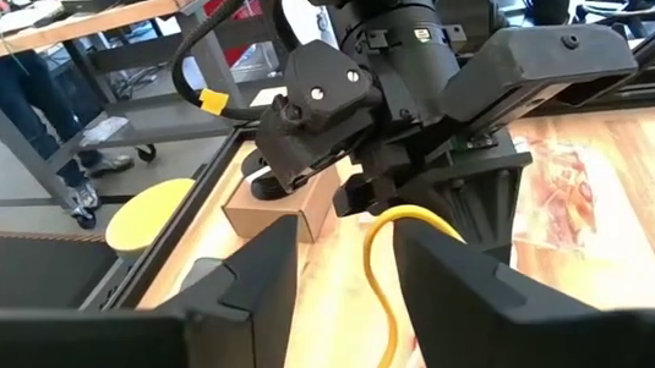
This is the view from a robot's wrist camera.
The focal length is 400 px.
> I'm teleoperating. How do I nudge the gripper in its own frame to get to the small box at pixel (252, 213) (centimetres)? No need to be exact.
It's 8 cm left, 15 cm down and 30 cm forward in the gripper's frame.
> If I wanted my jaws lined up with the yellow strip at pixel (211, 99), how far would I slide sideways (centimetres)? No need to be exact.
Estimate: 6 cm left.
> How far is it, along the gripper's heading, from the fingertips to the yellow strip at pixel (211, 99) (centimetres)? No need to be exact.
About 11 cm, forward only.
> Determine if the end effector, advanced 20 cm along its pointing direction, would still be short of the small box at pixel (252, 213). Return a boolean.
true
